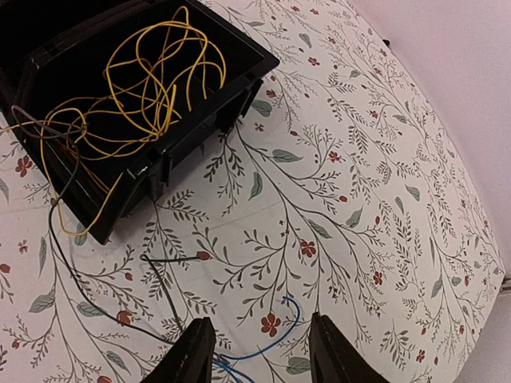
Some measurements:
Measured at the fingertips, my distance to the black tray at (62,71) is 20.5 cm.
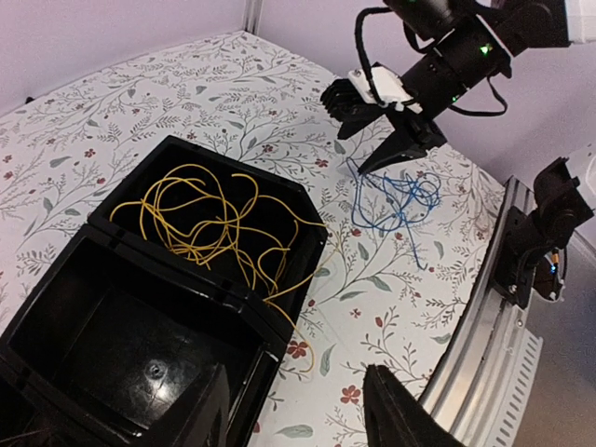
Measured at the fingertips, my distance to the black tray at (174,153) is 24.7 cm.
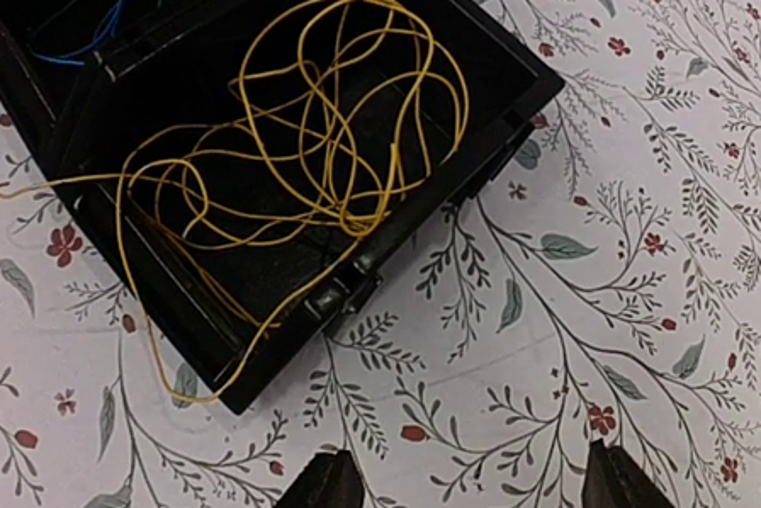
Measured at the fingertips, my distance to the black tray at (162,80) is 18.1 cm.
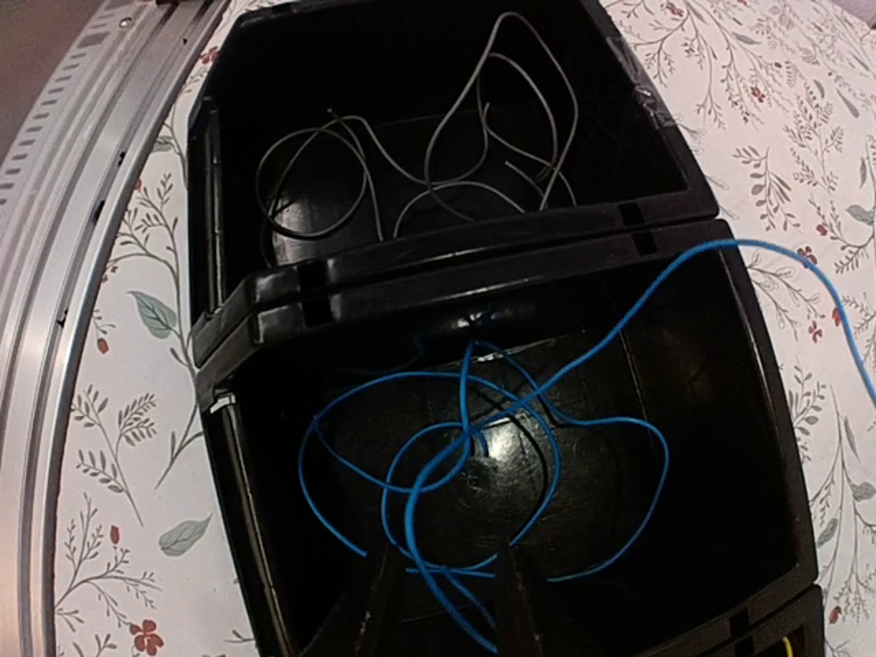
Measured at the fingertips, my distance to the black tray at (726,553) is 10.7 cm.
